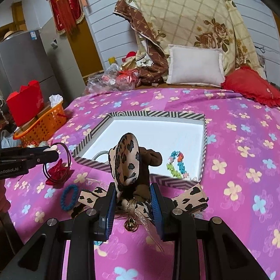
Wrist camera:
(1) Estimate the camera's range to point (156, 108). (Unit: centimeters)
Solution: That's 48.1 centimeters.
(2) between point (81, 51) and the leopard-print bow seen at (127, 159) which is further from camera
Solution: Point (81, 51) lies farther out.
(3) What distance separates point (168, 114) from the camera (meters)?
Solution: 0.398 meters.
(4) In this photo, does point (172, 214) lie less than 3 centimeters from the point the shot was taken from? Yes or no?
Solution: No
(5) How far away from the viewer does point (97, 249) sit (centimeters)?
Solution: 16.1 centimeters.
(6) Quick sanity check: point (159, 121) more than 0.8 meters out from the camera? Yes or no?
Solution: No
